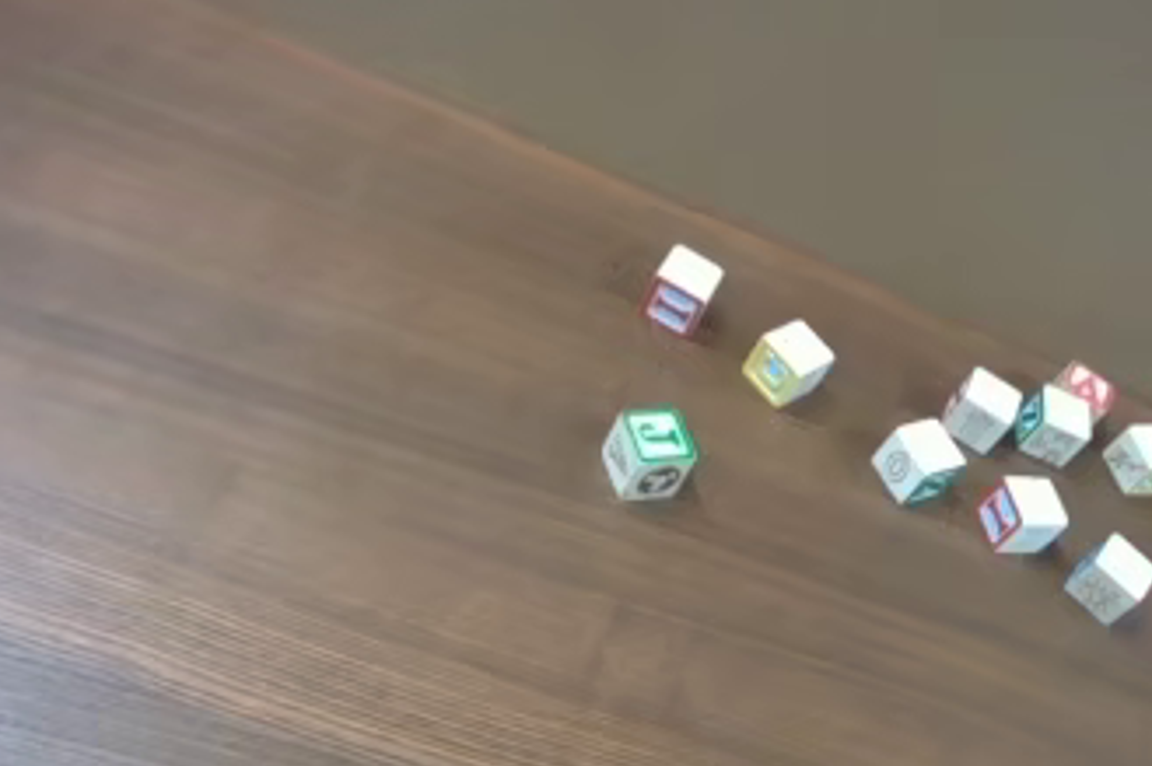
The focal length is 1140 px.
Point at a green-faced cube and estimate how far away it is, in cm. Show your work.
Pixel: (649, 442)
Edges: (604, 452), (695, 452)
Apparent size = 695 − 604 = 91 px
Actual size ≈ 4.2 cm
Distance = focal length × actual size / apparent size = 1140 × 4.2 / 91 = 52.6 cm
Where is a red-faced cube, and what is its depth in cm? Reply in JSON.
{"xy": [688, 274], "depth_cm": 58.8}
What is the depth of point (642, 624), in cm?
48.6
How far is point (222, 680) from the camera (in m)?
0.405
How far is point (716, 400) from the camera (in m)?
0.583
